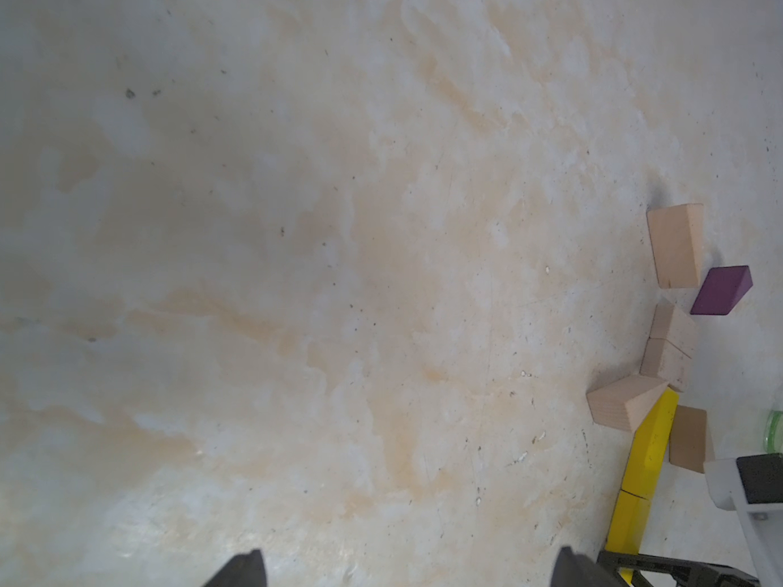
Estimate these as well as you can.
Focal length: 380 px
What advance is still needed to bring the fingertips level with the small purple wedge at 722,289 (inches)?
About 10.9 in.
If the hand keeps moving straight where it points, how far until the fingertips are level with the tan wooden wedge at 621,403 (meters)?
0.155 m in the pointing direction.
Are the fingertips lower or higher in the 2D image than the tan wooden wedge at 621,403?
The fingertips are lower in the 2D image.
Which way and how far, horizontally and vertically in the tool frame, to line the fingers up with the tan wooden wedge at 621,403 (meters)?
Move 0.156 m right and 0.063 m down.
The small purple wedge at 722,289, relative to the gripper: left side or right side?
The answer is right.
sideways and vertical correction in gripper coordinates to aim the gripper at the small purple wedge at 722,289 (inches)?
It's 12.0 in right and 1.1 in down.
